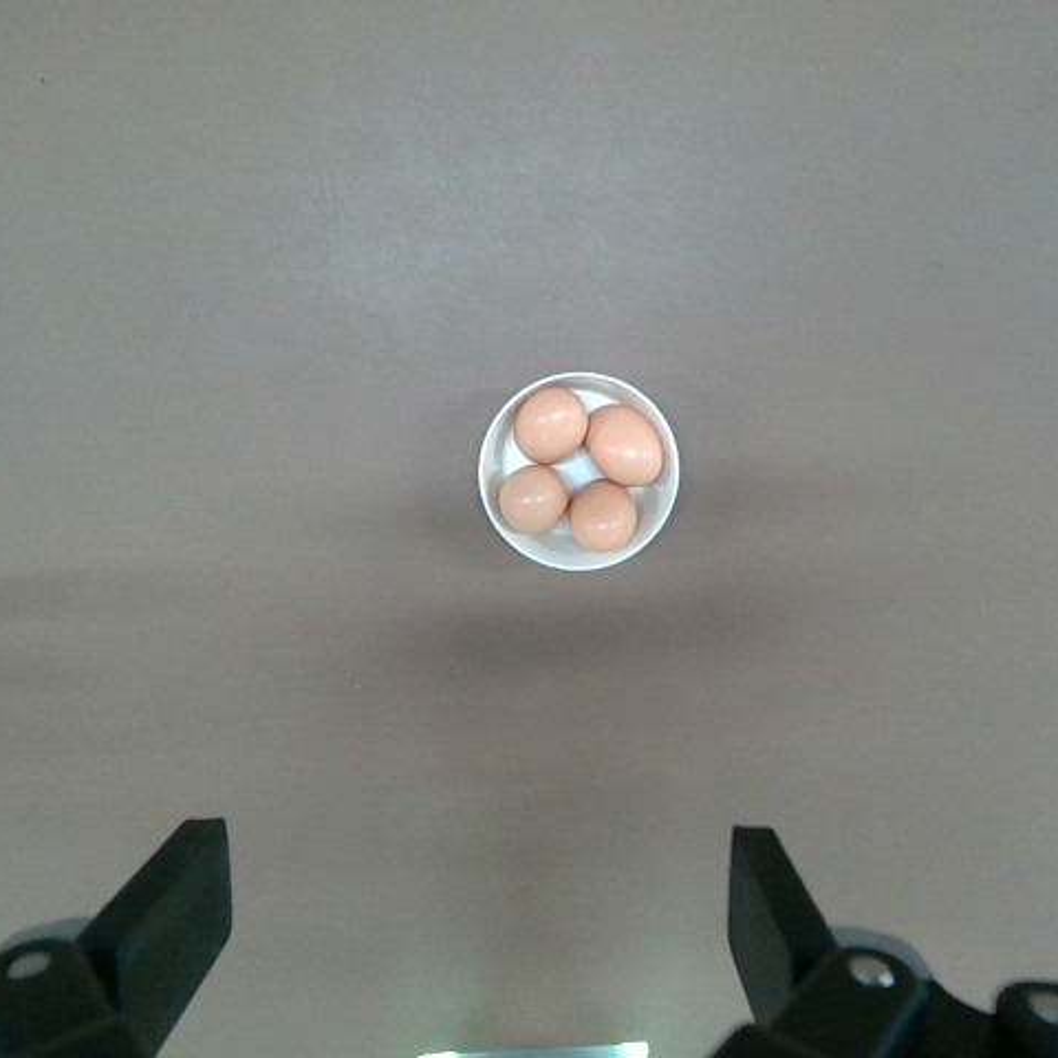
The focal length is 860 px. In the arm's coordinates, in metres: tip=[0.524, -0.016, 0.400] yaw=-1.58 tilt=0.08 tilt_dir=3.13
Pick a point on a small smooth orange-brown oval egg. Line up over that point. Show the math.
Small smooth orange-brown oval egg: pixel (549, 428)
Where the gripper would land: (519, 517)
Gap right in the picture ≈ 0.019 m
Gap up in the picture ≈ 0.052 m
Picture right, in the arm's axes = (cos(yaw), sin(yaw)) = (cos(-1.58), sin(-1.58)) = (-0.009, -1.000)
Picture up, in the arm's axes = (-sin(yaw), cos(yaw)) = (1.000, -0.009)
Move = gap right × picture right + gap up × picture up = 0.019 × (-0.009, -1.000) + 0.052 × (1.000, -0.009) = (0.052, -0.019) m
Goal = tip + move = (0.524, -0.016) + (0.052, -0.019) = (0.576, -0.035) m
Length of the move = √(0.052² + (-0.019)²) = 0.055 m
Lined up before the move (within 0.02 m)? 0.055 ≥ 0.02, so no
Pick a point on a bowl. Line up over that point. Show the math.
Bowl: pixel (549, 549)
Where the gripper would land: (519, 517)
Gap right in the picture ≈ 0.018 m
Gap up in the picture ≈ -0.022 m
Picture right, in the arm's axes = (cos(yaw), sin(yaw)) = (cos(-1.58), sin(-1.58)) = (-0.009, -1.000)
Picture up, in the arm's axes = (-sin(yaw), cos(yaw)) = (1.000, -0.009)
Move = gap right × picture right + gap up × picture up = 0.018 × (-0.009, -1.000) + (-0.022) × (1.000, -0.009) = (-0.022, -0.018) m
Goal = tip + move = (0.524, -0.016) + (-0.022, -0.018) = (0.502, -0.034) m
Length of the move = √((-0.022)² + (-0.018)²) = 0.028 m
Lined up before the move (within 0.02 m)? 0.028 ≥ 0.02, so no
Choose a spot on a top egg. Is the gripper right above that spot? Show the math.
Top egg: pixel (622, 441)
Where the gripper would land: (519, 517)
Gap right in the picture ≈ 0.062 m
Gap up in the picture ≈ 0.044 m
Picture right, in the arm's axes = (cos(yaw), sin(yaw)) = (cos(-1.58), sin(-1.58)) = (-0.009, -1.000)
Picture up, in the arm's axes = (-sin(yaw), cos(yaw)) = (1.000, -0.009)
Move = gap right × picture right + gap up × picture up = 0.062 × (-0.009, -1.000) + 0.044 × (1.000, -0.009) = (0.043, -0.062) m
Goal = tip + move = (0.524, -0.016) + (0.043, -0.062) = (0.567, -0.078) m
Length of the move = √(0.043² + (-0.062)²) = 0.075 m
Lined up (within 0.02 m)? 0.075 ≥ 0.02, so no
